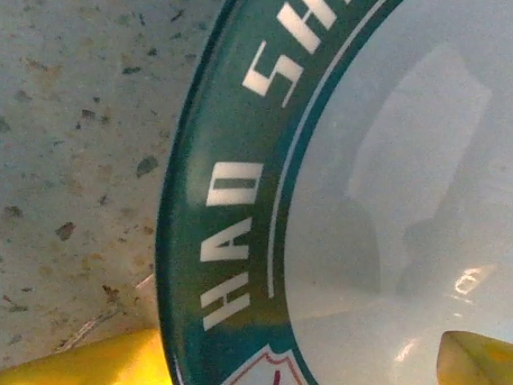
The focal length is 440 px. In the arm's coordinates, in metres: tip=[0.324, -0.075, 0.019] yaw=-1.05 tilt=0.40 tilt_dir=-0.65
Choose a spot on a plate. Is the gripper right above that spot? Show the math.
Plate: at (413, 159)
Where the gripper would land: (302, 352)
Gap right in the image ≈ 0.028 m
Gap up in the image ≈ 0.039 m
Image right, in the arm's axes = (cos(yaw), sin(yaw)) = (cos(-1.05), sin(-1.05)) = (0.498, -0.867)
Image up, in the arm's axes = (-sin(yaw), cos(yaw)) = (0.867, 0.498)
Move = gap right * image right + gap up * image up = 0.028 * (0.498, -0.867) + 0.039 * (0.867, 0.498) = (0.048, -0.005) m
Goal = tip + move = (0.324, -0.075) + (0.048, -0.005) = (0.372, -0.080) m
Distance to move = sqrt(0.048^2 + (-0.005)^2) = 0.048 m
Lined up (within 0.02 m)? 0.048 >= 0.02, so no
